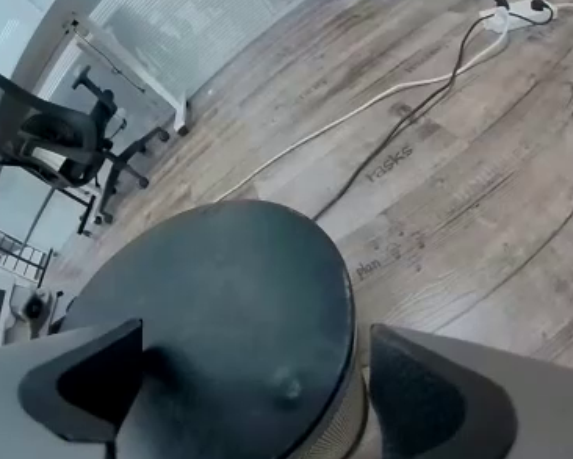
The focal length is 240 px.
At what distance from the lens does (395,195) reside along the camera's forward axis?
1.300 ft

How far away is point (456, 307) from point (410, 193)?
19.2 centimetres

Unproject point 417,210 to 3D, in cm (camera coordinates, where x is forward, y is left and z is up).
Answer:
(36.5, -21.1, 2.8)

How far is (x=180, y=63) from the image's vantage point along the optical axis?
125.7cm

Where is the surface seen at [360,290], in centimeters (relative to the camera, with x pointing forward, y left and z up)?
(36.0, -11.5, -9.4)

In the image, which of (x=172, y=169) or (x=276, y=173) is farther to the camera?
(x=172, y=169)

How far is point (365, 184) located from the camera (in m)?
0.436

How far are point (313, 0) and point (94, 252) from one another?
203.4 centimetres

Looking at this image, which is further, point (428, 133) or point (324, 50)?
point (324, 50)

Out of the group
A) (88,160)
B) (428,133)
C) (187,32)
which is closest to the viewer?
(428,133)

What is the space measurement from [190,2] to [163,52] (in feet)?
1.202

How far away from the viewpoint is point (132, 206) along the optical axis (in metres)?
1.054

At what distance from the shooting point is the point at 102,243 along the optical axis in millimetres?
1085

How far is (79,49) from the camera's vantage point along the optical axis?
88.7cm

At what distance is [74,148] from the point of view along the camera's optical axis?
78.1cm

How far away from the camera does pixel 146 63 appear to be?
1.166 meters

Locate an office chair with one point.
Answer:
(30, 141)

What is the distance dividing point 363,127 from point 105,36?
1.338 metres
